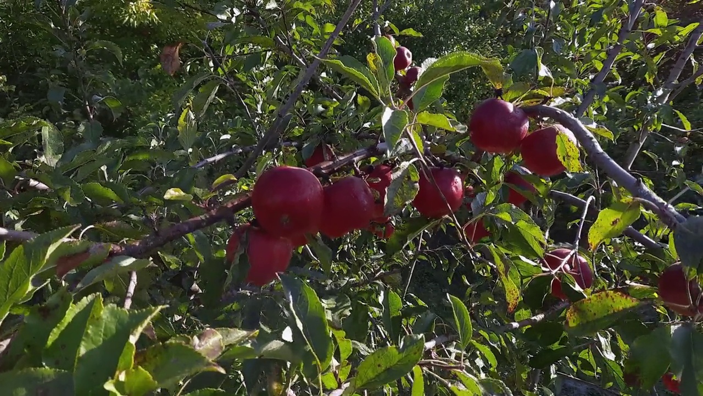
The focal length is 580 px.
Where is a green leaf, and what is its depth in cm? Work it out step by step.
Position in the image: (309, 318)
Edges: (288, 275), (329, 363)
Span in pixels = sqrt((329 - 288)^2 + (363 - 275)^2) = 97 px
Real span ≈ 8.8 cm
Depth = focal length * real span / span in pixels = 580 * 8.8 / 97 = 52.6 cm
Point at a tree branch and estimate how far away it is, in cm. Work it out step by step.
Position in the image: (230, 208)
Edges: (0, 236), (385, 146)
Span in pixels = sqrt((385 - 0)^2 + (236 - 146)^2) = 395 px
Real span ≈ 41.3 cm
Depth = focal length * real span / span in pixels = 580 * 41.3 / 395 = 60.6 cm
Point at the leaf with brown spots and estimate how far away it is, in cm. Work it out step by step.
Position in the image: (597, 311)
Edges: (565, 325), (635, 298)
Span in pixels = sqrt((635 - 565)^2 + (325 - 298)^2) = 75 px
Real span ≈ 7.6 cm
Depth = focal length * real span / span in pixels = 580 * 7.6 / 75 = 58.8 cm
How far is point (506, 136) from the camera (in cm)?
70.4
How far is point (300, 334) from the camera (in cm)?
51.9
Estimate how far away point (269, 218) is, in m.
0.64
